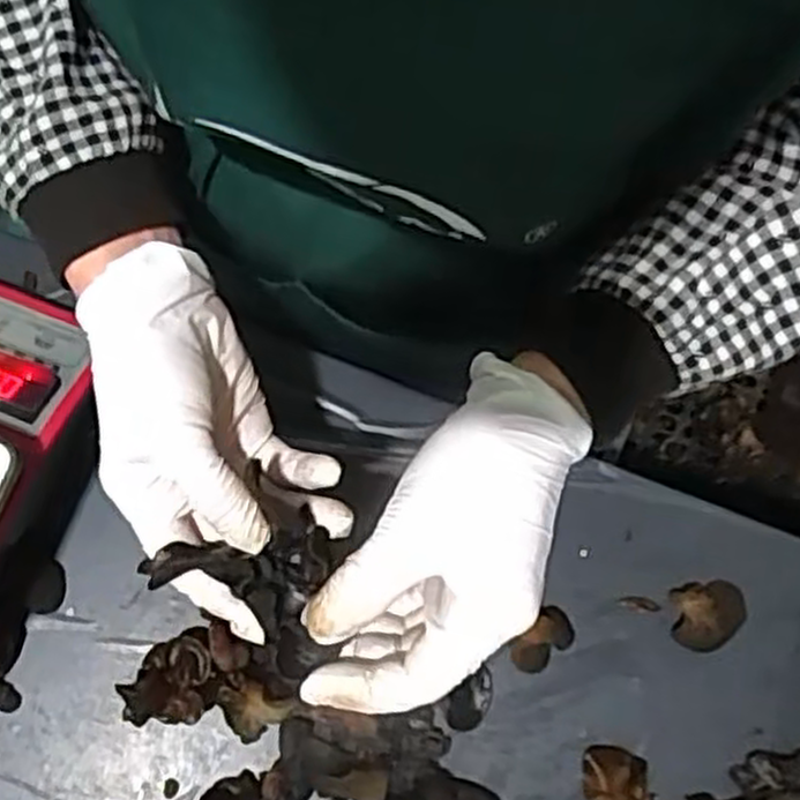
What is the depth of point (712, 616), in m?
0.488
